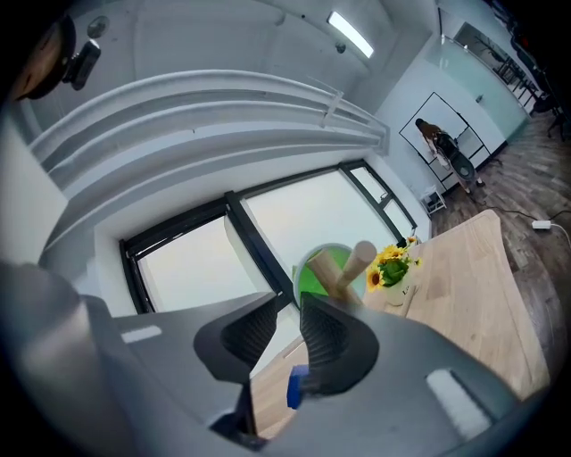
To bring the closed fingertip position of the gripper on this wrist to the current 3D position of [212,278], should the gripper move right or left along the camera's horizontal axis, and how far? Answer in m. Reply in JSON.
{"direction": "left", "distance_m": 0.499}

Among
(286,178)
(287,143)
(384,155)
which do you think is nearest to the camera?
(287,143)

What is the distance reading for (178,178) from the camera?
0.675m

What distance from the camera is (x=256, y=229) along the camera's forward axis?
95.7cm

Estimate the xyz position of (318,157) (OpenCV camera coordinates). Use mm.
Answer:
(339, -748, 1372)

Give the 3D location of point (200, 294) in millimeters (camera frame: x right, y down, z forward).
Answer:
(-572, 458, 741)

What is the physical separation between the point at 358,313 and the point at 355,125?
229.5 centimetres

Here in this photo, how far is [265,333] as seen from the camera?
0.085 m

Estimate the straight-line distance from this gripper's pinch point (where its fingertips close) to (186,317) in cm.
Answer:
7.2

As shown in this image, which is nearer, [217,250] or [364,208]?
[217,250]

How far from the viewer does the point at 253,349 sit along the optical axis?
71 millimetres

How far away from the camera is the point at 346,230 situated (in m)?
1.345

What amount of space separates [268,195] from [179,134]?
0.855 metres

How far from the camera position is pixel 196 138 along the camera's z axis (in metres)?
0.703

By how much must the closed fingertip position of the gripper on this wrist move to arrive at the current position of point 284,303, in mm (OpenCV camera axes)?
(-13, 460, 713)

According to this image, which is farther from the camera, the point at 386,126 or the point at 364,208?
the point at 386,126

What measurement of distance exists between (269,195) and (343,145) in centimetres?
128.5

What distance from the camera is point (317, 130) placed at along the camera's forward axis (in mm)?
1315

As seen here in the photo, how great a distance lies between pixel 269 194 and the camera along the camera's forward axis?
125.9 cm

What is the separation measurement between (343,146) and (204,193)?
1754 millimetres

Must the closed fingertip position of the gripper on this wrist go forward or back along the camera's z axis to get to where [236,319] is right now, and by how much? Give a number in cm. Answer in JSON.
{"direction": "back", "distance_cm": 4.7}

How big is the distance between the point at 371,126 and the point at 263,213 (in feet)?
7.916

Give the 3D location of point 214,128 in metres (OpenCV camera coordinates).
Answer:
(-0.485, -0.651, 0.721)

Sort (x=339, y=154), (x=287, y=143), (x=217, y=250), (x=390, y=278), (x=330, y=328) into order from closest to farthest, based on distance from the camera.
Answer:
(x=330, y=328) → (x=390, y=278) → (x=217, y=250) → (x=287, y=143) → (x=339, y=154)

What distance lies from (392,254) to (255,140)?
1200 mm

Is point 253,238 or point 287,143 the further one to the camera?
point 287,143

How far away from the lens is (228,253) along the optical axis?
3.032ft
